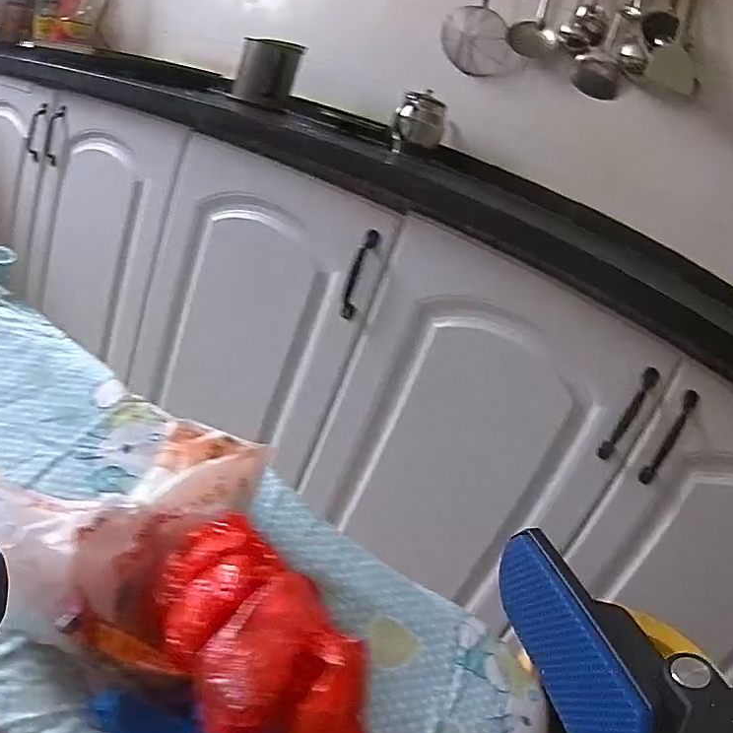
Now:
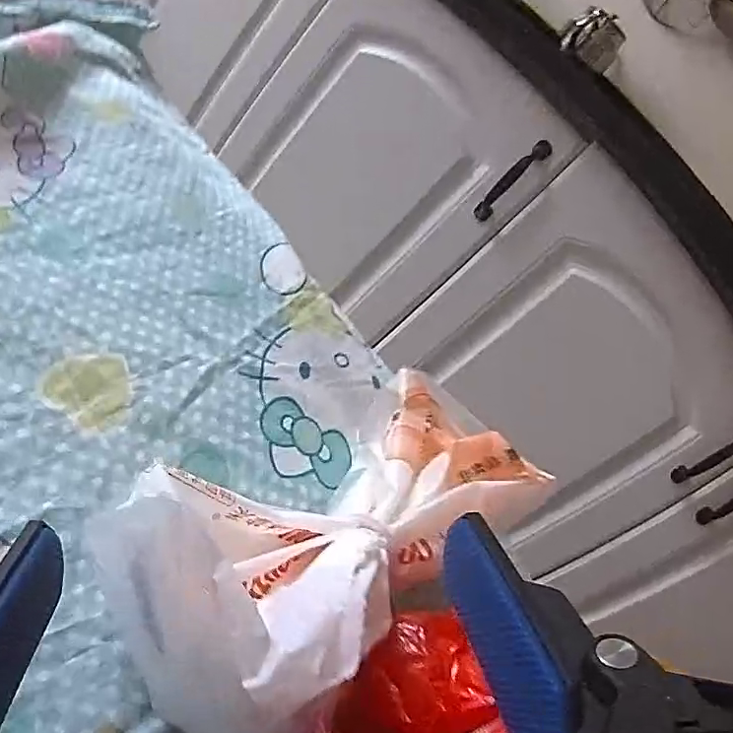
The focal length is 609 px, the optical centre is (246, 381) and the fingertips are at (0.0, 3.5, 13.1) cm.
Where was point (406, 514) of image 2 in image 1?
[158, 492]
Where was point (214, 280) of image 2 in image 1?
[57, 411]
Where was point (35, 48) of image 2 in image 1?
out of view
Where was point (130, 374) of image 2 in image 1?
[1, 469]
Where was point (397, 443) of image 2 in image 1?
[159, 460]
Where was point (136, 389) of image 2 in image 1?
[4, 475]
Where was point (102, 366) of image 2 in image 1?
out of view
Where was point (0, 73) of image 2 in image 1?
out of view
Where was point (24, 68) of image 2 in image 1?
out of view
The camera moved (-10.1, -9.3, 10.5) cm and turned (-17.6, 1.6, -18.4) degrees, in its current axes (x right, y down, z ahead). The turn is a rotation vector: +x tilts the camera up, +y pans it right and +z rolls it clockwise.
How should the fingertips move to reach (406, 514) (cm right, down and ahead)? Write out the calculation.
Match in image 1: (158, 492)
Lens distortion: small
With the camera's turn undone = (158, 492) rotated by (17.6, -1.6, 18.4) degrees = (140, 270)
Parallax in x = 140 - 406 = -266 px
Pixels from centre = 140 - 246 = -106 px
Depth = (focal length · move right - pixels from centre · move ahead) / parallax = (609 · (-10.1) - (-106) · 10.5) / (-266) = (-6150.9 - (-1113)) / (-266) = -5037.9 / (-266) = 18.9 cm
Right of the camera ≈ 5.2 cm
Down from the camera ≈ 4.3 cm
Offset = (right, down, depth) - fingertips = (5.2, 4.3, 18.9) - (0.0, 3.5, 13.1) = (5.2, 0.8, 5.8) cm
Is that point where the fingertips would close? no
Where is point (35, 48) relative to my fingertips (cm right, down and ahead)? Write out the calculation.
Match in image 1: out of view, so can't triangulate
Depth by eye ≈ 25.0 cm
Right of the camera ≈ -10.2 cm
Down from the camera ≈ -16.1 cm
Offset = (right, down, depth) - fingertips = (-10.2, -16.1, 25.0) - (0.0, 3.5, 13.1) = (-10.2, -19.6, 11.9) cm
Is that point where the fingertips would close? no
